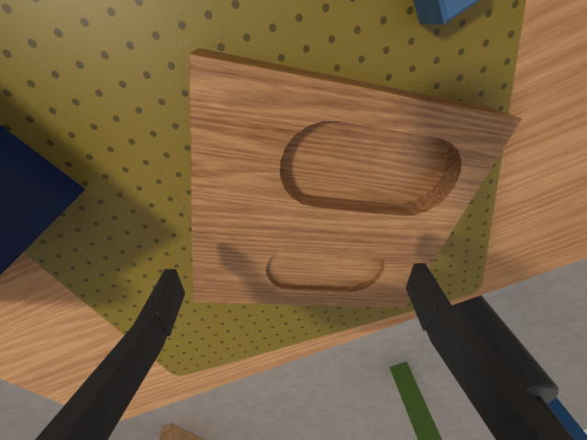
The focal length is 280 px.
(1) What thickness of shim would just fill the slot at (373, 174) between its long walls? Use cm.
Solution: 4.6
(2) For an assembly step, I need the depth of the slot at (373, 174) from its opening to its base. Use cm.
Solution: 1.3
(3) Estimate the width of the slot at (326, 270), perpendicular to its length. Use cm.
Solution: 3.9
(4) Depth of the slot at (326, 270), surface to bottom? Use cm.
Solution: 0.5
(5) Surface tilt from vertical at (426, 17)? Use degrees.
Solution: 0
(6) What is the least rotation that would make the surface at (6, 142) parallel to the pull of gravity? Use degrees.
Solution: 0
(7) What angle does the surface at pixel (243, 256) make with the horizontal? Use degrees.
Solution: 0
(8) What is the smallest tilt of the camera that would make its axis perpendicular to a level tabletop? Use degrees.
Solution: 36
